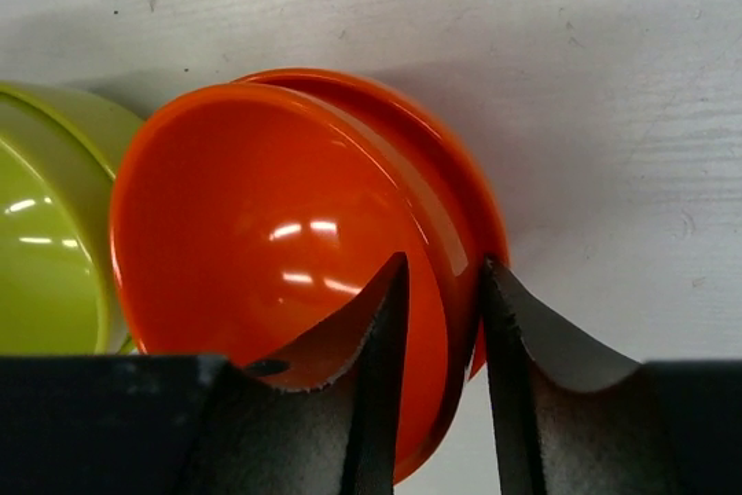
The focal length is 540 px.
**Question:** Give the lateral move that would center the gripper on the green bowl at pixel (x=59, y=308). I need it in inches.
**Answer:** 6.0 to the left

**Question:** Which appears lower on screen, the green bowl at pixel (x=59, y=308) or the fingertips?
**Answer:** the green bowl at pixel (x=59, y=308)

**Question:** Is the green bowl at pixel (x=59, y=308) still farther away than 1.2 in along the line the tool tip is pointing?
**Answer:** no

